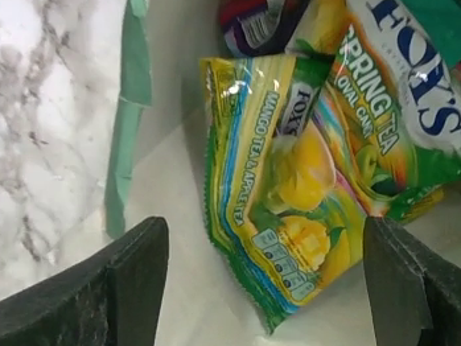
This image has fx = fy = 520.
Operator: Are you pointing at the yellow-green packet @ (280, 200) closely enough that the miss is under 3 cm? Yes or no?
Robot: No
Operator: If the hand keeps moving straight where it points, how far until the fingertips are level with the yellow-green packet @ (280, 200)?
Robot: About 0.055 m
